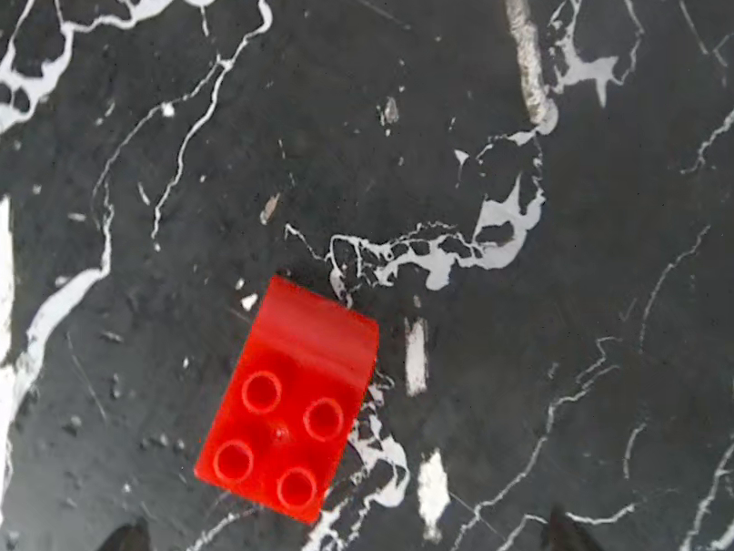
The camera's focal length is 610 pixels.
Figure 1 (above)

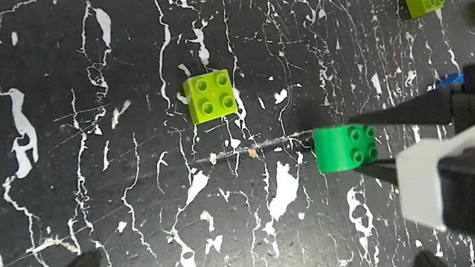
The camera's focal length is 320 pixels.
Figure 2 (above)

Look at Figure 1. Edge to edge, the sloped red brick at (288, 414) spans 3.1 centimeters.
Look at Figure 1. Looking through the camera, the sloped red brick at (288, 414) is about 14.8 centimeters away.
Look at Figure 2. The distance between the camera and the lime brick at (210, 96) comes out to 23.2 centimeters.
